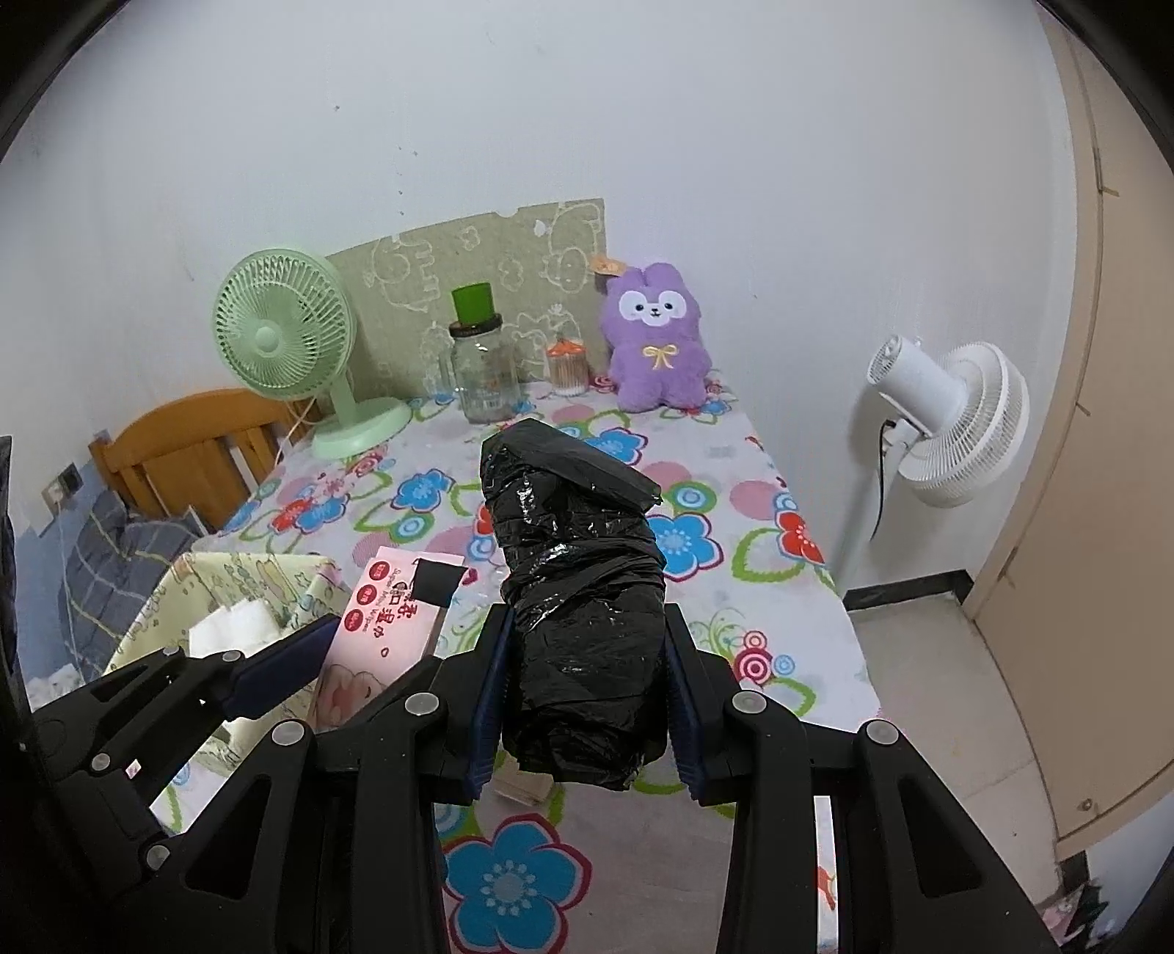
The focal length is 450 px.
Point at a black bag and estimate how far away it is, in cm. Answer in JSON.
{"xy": [585, 588], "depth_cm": 10.8}
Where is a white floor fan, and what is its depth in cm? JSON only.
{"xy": [960, 428], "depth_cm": 48.6}
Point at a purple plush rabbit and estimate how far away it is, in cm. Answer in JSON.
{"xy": [650, 323], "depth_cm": 55.3}
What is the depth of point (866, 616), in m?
1.07
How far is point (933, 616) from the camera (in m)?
1.02
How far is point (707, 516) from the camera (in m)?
0.40
